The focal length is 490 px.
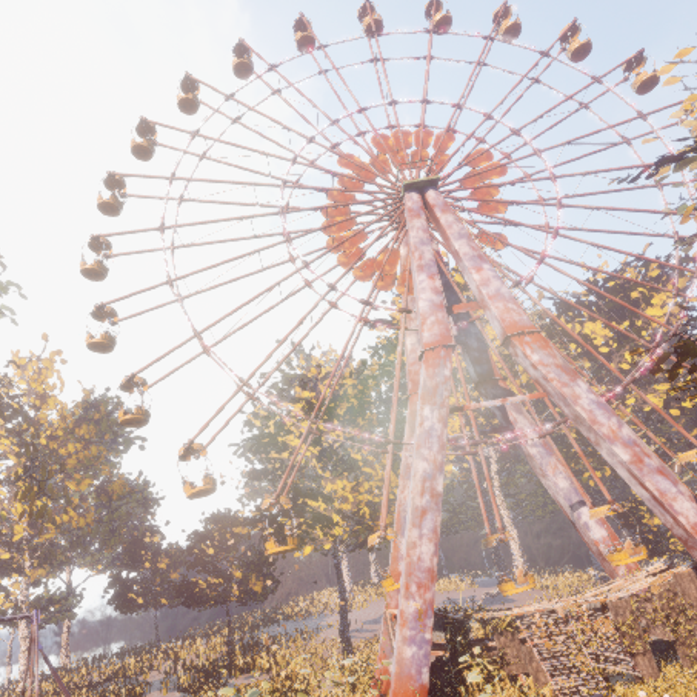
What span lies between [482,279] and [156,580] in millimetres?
40856

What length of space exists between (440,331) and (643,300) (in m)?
34.5

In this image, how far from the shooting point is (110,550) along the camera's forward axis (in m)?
51.2

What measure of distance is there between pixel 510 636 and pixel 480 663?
5.81 feet

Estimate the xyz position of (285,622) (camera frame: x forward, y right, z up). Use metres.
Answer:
(51.09, -6.94, -29.70)

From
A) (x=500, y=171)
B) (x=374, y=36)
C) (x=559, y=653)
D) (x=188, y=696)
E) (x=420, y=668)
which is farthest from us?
(x=374, y=36)

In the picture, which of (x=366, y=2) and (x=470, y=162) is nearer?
(x=470, y=162)

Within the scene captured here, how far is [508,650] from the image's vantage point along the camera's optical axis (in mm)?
20300

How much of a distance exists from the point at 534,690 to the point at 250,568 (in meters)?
26.1

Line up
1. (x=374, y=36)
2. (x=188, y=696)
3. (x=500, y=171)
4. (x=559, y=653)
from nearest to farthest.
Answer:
(x=559, y=653) → (x=188, y=696) → (x=500, y=171) → (x=374, y=36)

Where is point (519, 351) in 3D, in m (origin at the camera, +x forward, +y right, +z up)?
(25.24, 8.30, -0.25)

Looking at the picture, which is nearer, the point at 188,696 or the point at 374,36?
the point at 188,696

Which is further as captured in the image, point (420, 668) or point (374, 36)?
point (374, 36)

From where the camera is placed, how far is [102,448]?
44412 mm

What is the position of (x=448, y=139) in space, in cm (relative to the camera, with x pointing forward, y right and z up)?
(3532, 661, 1414)

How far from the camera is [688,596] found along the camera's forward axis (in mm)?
21418

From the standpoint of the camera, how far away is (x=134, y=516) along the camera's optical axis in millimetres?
51539

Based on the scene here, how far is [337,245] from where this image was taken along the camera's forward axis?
102 feet

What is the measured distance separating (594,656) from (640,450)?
853 cm

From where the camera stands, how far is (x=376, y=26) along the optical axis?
42.3m

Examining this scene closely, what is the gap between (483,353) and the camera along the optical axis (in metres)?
31.3

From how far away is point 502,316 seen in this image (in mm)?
26063

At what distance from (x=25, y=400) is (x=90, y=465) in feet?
35.1
